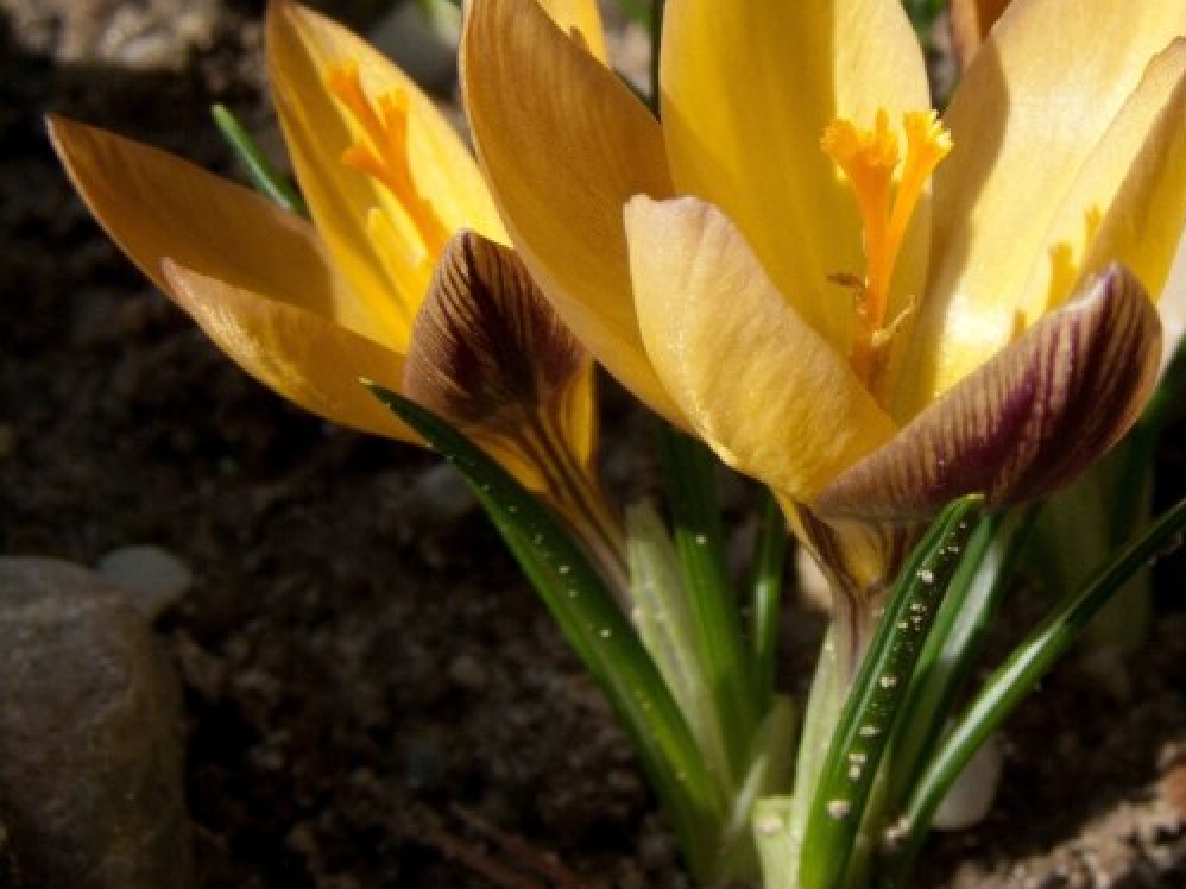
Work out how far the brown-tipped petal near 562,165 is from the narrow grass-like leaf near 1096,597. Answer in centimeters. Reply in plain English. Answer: About 4.6 centimeters.
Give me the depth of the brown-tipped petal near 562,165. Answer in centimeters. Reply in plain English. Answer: About 19.1 centimeters from the camera.
